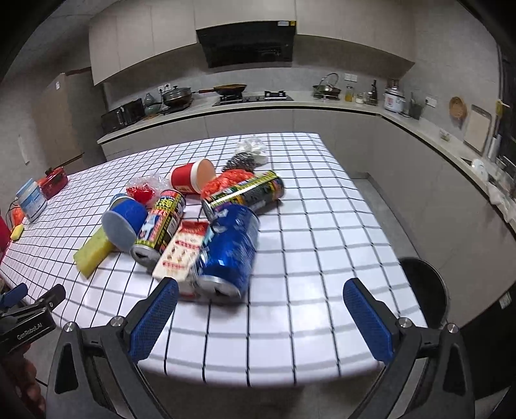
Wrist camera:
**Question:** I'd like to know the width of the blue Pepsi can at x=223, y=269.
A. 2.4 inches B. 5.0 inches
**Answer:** A. 2.4 inches

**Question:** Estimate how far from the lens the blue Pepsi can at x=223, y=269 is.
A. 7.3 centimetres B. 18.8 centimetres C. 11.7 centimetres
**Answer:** B. 18.8 centimetres

